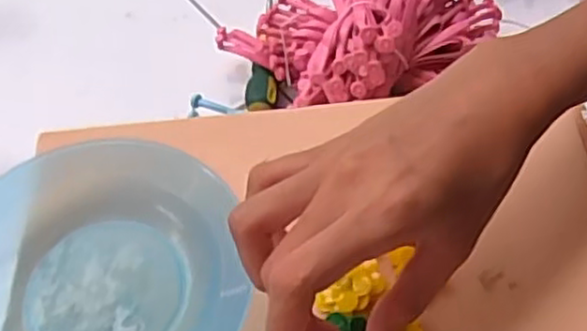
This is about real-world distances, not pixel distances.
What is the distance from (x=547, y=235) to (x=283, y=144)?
0.456 ft

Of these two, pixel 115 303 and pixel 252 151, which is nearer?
pixel 115 303

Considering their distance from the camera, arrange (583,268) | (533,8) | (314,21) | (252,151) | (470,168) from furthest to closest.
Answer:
(533,8)
(314,21)
(252,151)
(583,268)
(470,168)

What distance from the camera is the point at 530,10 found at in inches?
29.78

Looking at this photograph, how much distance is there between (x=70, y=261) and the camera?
0.322 m

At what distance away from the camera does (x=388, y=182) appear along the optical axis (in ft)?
0.776

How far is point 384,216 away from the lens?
0.230 metres

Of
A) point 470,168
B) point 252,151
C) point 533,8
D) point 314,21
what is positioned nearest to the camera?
point 470,168

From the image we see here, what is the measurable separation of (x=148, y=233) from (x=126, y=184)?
25 millimetres

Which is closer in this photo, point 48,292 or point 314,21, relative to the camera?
point 48,292

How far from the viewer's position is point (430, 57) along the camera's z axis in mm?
615

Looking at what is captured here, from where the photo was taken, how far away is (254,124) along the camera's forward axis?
35.7cm

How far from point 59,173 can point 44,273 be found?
0.045 meters

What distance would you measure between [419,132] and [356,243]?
5.2 cm

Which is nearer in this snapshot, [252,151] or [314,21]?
[252,151]

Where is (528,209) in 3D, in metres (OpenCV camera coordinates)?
(0.113, 0.021, 0.319)

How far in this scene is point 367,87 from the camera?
55.2cm

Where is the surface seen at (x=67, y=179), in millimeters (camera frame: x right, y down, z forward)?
(-101, 6, 328)

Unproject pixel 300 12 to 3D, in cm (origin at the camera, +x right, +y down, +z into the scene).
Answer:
(0.7, -14.6, 65.3)

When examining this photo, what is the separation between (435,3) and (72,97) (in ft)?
1.321

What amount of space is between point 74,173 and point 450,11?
40.9cm

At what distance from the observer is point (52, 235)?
0.325 meters

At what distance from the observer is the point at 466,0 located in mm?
636
